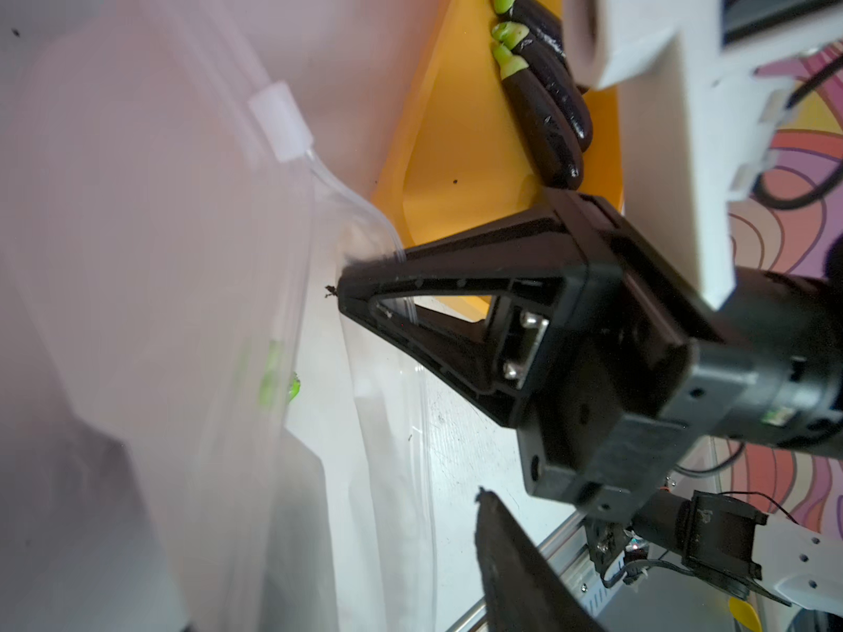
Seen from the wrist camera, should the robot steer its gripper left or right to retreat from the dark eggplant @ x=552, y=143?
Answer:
left
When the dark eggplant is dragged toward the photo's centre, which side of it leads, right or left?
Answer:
left
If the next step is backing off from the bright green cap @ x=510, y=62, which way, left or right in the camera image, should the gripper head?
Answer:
left
